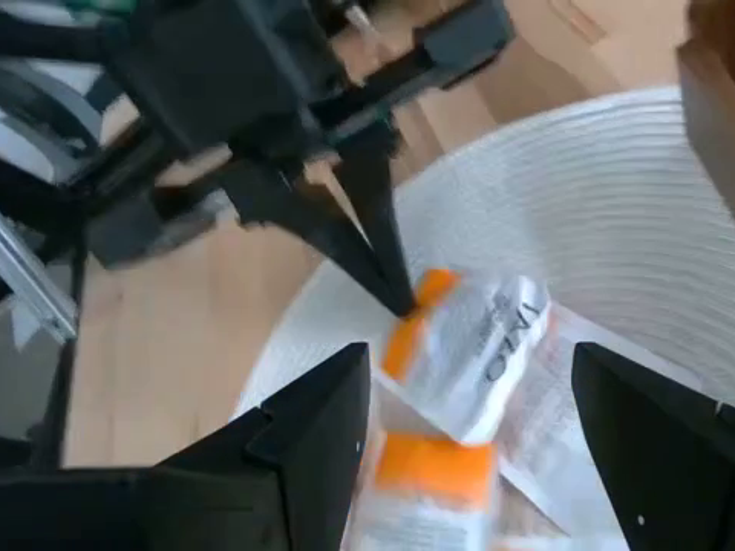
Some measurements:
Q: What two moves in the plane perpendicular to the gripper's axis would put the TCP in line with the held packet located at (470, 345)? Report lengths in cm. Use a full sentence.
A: It's 0.6 centimeters right and 4.4 centimeters down in the gripper's frame.
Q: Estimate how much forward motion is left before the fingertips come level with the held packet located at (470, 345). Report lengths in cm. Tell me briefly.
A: That'd be 8.9 centimeters.
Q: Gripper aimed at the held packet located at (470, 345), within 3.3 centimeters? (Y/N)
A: N
